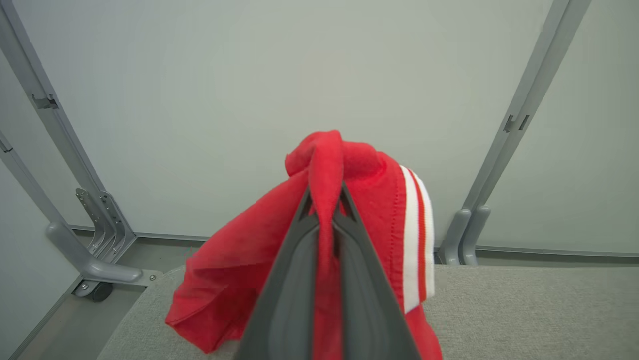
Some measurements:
spatial distance the spot at <359, 109> to the spot at <447, 282> (centimeters):
30
front-most of the spot at <583, 294>, the spot at <313, 121>:
spot at <583, 294>
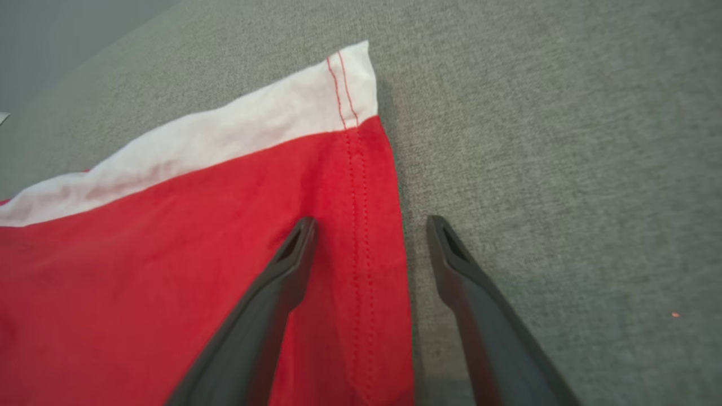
spatial distance the spot at <544, 250> to the spot at <256, 319> (centimeters):
9
front-most of the spot at <414, 188>, the spot at <256, 319>:
spot at <256, 319>
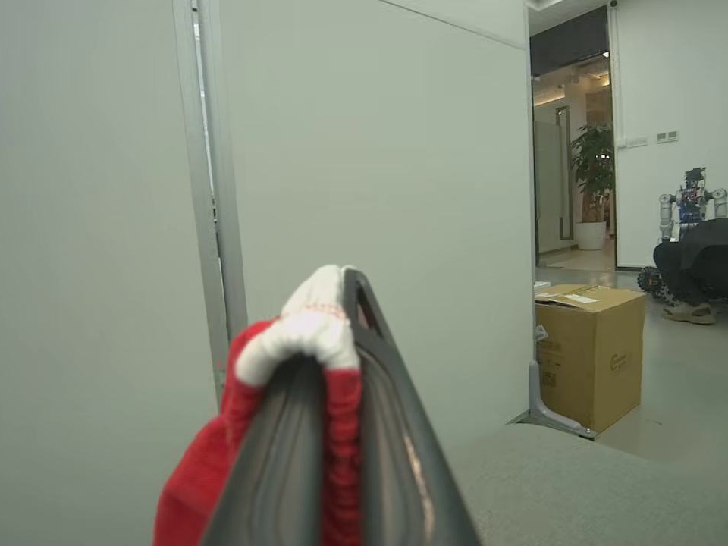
spatial distance the spot at <576, 384> to the spot at <612, 484> (centimeters):
89
front-most of the spot at <269, 145>, the spot at <58, 143>:
spot at <58, 143>
